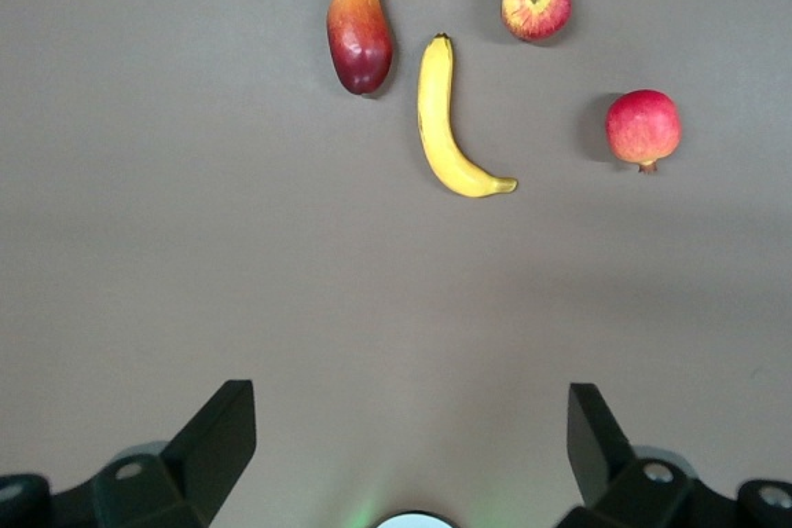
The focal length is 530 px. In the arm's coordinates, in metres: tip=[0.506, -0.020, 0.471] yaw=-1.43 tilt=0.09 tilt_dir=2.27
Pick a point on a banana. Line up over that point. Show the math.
Banana: at (457, 172)
Spot straight below the gripper: (467, 206)
Offset right in the picture ≈ -0.009 m
Offset up in the picture ≈ 0.043 m
Picture right, in the arm's axes = (cos(yaw), sin(yaw)) = (cos(-1.43), sin(-1.43)) = (0.140, -0.990)
Picture up, in the arm's axes = (-sin(yaw), cos(yaw)) = (0.990, 0.140)
Move = offset right × picture right + offset up × picture up = -0.009 × (0.140, -0.990) + 0.043 × (0.990, 0.140) = (0.041, 0.015) m
Target = tip + move = (0.506, -0.020) + (0.041, 0.015) = (0.547, -0.005) m
Distance to move = √(0.041² + 0.015²) = 0.044 m
Lined up to begin with (within 0.02 m)? 0.044 ≥ 0.02, so no
